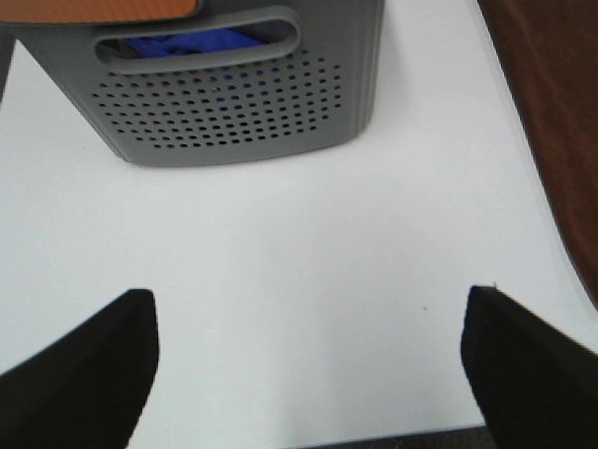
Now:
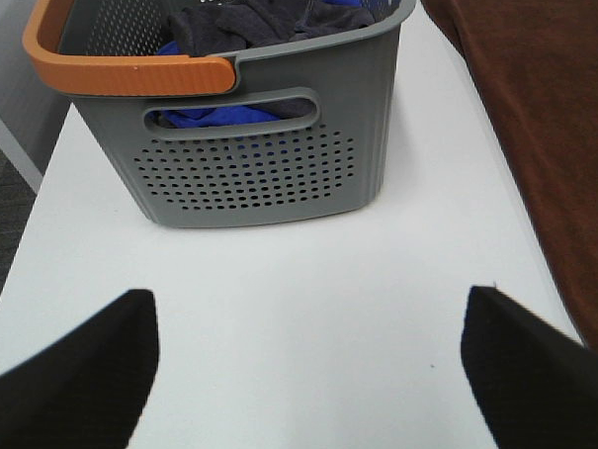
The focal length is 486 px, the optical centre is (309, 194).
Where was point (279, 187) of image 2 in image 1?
[259, 122]
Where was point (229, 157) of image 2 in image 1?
[201, 91]
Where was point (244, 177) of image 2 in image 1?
[220, 112]
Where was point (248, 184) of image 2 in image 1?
[225, 119]
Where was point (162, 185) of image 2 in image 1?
[128, 122]
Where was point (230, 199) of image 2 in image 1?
[206, 136]
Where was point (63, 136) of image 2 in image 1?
[19, 65]
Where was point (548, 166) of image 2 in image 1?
[552, 88]
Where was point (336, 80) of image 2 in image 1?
out of view
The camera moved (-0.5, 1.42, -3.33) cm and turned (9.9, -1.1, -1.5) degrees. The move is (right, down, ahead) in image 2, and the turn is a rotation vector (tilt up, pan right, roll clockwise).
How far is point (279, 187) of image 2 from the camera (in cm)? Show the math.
Same point in image 1: (259, 122)
Lens distortion: small
Without the rotation = (259, 122) rotated by (-9.9, 1.1, 1.5) degrees = (270, 205)
Shift in y = 205 - 187 = 18 px
Pixels from centre = 205 - 194 = 11 px
Depth = (focal length × move down - pixels from centre × move ahead) / shift = (486 × 1.42 - 11 × (-3.33)) / 18 = (690.12 - (-36.63)) / 18 = 726.75 / 18 = 40.4 cm
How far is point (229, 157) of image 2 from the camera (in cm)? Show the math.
Same point in image 1: (201, 91)
Lens distortion: small
Without the rotation = (201, 91) rotated by (-9.9, 1.1, 1.5) degrees = (215, 174)
Shift in y = 174 - 157 = 17 px
Pixels from centre = 174 - 194 = -20 px
Depth = (focal length × move down - pixels from centre × move ahead) / shift = (486 × 1.42 - (-20) × (-3.33)) / 17 = (690.12 - 66.6) / 17 = 623.52 / 17 = 36.7 cm
